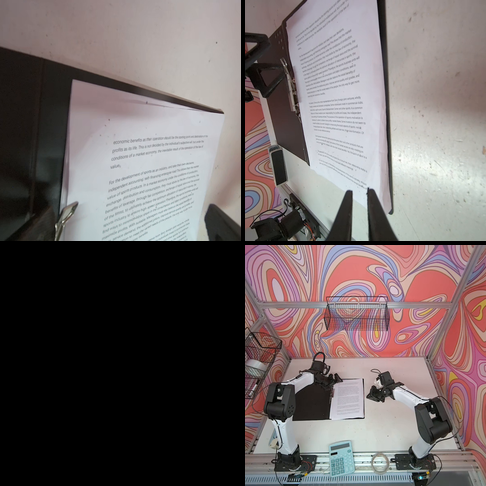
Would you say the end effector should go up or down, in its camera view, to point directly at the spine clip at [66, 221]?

Down.

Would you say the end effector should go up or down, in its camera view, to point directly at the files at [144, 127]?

Up.

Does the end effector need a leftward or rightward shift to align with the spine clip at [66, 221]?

Left.

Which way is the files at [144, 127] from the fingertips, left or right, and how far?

Right: 17mm.

